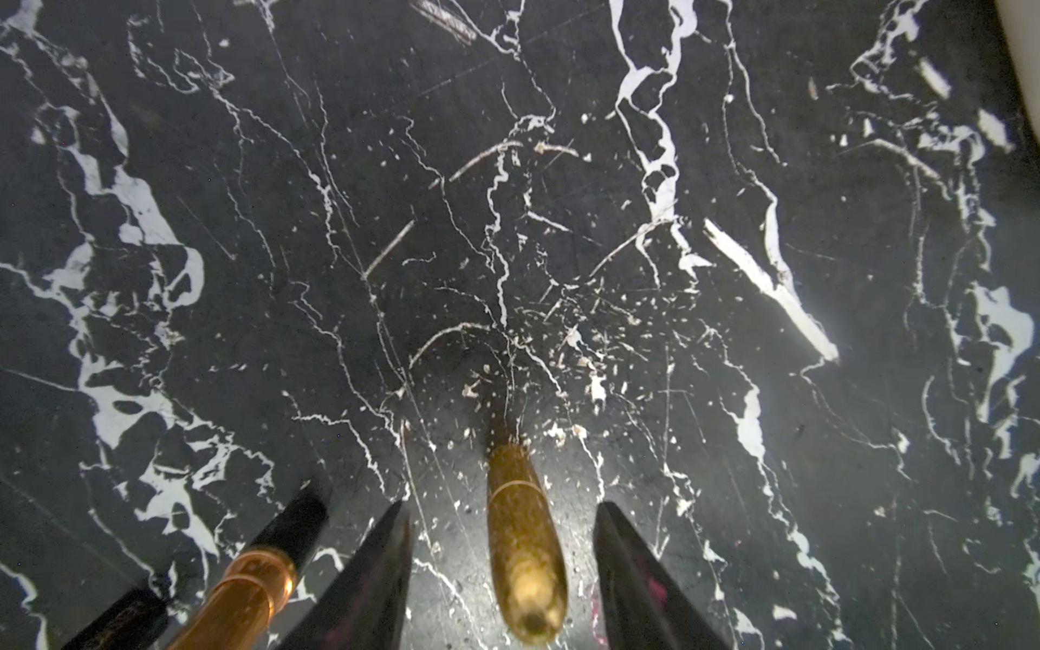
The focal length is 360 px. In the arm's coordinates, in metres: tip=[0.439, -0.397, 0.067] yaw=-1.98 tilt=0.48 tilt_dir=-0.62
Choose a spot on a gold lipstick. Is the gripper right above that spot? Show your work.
Gold lipstick: at (525, 539)
Where the gripper would land: (508, 523)
Gap right in the picture ≈ 0.003 m
Gap up in the picture ≈ 0.000 m
Picture right, in the arm's axes = (cos(yaw), sin(yaw)) = (cos(-1.98), sin(-1.98)) = (-0.398, -0.917)
Picture up, in the arm's axes = (-sin(yaw), cos(yaw)) = (0.917, -0.398)
Move = gap right × picture right + gap up × picture up = 0.003 × (-0.398, -0.917) + 0.000 × (0.917, -0.398) = (-0.001, -0.003) m
Goal = tip + move = (0.439, -0.397) + (-0.001, -0.003) = (0.438, -0.400) m
Length of the move = √((-0.001)² + (-0.003)²) = 0.003 m
Lined up (within 0.02 m)? 0.003 < 0.02, so yes
